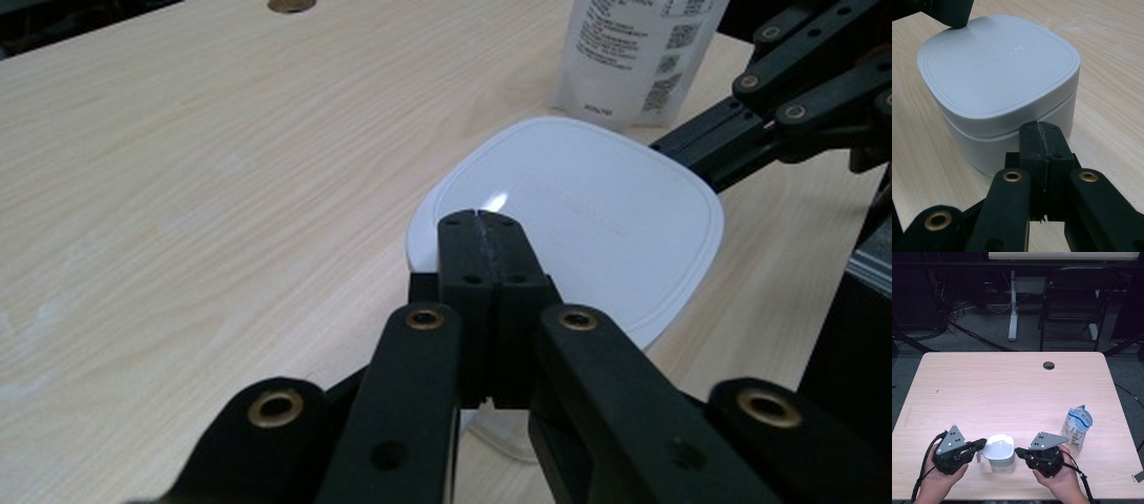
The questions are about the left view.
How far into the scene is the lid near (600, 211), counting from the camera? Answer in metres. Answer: The depth is 0.121 metres.
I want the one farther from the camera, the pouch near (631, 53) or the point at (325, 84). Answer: The point at (325, 84) is further away.
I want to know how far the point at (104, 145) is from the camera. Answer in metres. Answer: 0.320 metres.
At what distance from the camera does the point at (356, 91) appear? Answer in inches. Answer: Its depth is about 14.5 inches.
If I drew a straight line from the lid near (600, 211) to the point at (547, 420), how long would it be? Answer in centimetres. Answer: Looks like 6.3 centimetres.
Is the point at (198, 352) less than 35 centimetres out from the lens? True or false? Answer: True
